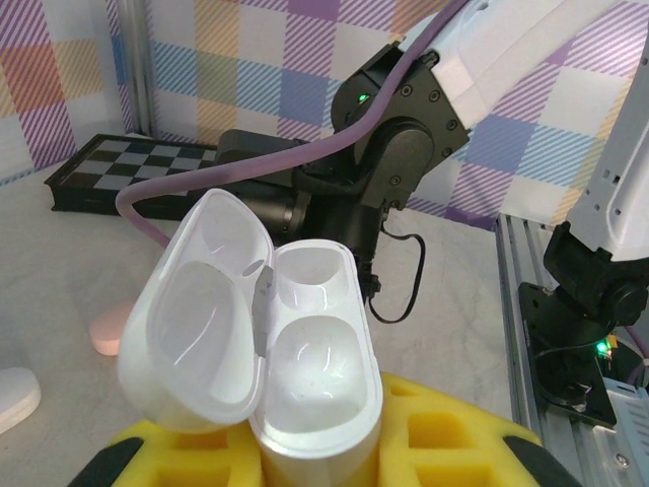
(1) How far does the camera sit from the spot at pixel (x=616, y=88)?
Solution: 0.575 m
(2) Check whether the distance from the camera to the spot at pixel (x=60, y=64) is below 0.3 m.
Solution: no
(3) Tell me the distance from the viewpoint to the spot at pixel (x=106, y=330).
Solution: 0.353 m
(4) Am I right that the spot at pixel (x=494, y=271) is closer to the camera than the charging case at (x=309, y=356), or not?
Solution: no
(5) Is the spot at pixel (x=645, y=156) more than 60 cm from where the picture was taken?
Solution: no
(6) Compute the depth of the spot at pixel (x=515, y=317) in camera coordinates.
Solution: 0.484 m
